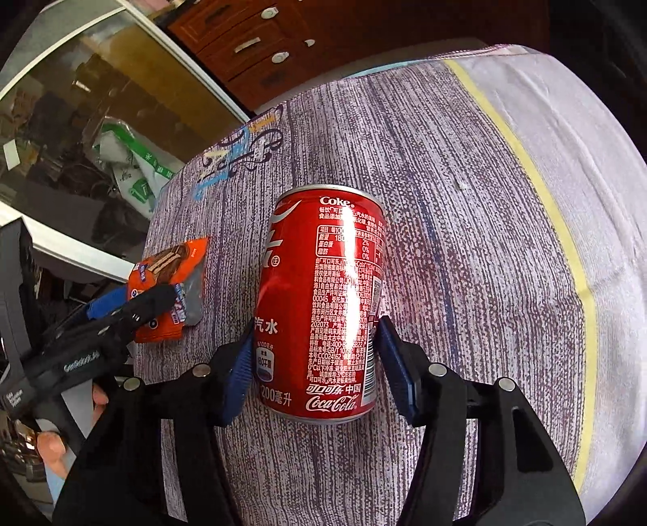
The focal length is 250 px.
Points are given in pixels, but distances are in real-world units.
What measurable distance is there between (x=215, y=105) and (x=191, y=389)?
1.20 meters

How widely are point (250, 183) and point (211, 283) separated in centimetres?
9.3

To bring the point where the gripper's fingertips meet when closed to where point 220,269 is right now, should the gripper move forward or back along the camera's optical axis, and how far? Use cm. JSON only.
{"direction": "forward", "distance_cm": 6.4}

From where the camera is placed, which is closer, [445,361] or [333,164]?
[445,361]

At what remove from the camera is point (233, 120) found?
1026 mm

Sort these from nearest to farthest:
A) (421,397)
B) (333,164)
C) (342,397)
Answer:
(421,397)
(342,397)
(333,164)

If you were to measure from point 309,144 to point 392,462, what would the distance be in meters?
0.23

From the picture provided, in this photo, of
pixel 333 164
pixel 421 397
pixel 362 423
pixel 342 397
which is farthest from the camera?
pixel 333 164

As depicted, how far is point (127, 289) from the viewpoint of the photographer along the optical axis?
15.9cm

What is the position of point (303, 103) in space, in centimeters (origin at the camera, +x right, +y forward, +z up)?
(-1.6, 20.9, 15.3)

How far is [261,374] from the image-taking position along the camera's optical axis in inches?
3.98

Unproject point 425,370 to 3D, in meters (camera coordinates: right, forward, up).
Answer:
(0.037, 0.075, -0.038)

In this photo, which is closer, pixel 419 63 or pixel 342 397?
pixel 342 397

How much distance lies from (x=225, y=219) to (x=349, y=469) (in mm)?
216

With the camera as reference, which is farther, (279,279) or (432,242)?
(432,242)

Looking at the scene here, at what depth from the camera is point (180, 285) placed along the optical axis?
0.16 m

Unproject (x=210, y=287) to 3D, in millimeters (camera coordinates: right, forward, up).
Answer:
(-90, 193, -22)

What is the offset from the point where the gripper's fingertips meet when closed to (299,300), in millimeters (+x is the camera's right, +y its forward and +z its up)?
(-9, -30, 21)

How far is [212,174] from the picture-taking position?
24.7 cm

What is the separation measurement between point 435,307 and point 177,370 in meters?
0.21

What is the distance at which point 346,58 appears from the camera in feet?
2.78

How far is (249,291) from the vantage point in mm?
174

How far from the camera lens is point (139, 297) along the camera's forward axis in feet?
0.42

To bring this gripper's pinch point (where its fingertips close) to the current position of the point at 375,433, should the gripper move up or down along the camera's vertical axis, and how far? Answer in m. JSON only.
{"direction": "down", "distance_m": 0.055}

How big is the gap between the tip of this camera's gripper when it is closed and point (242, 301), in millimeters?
73

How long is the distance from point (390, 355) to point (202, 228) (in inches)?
8.16

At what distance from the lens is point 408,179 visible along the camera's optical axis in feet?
0.47
